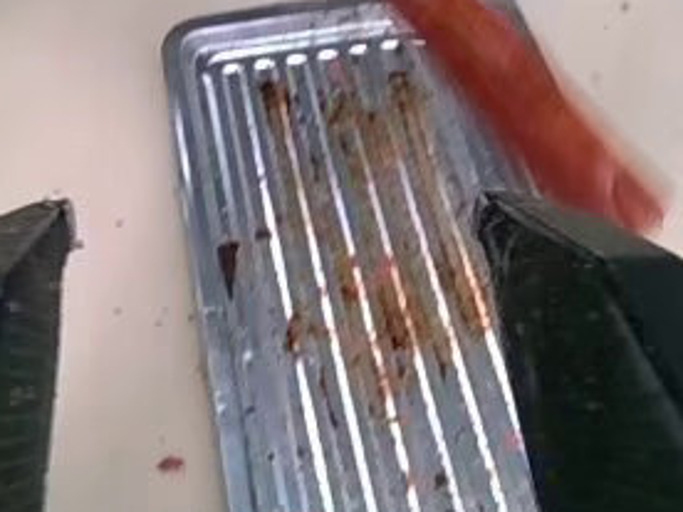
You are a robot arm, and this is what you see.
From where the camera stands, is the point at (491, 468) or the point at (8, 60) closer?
the point at (491, 468)
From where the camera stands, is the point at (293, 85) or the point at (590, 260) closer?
the point at (590, 260)
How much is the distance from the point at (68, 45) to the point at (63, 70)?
1.2 centimetres
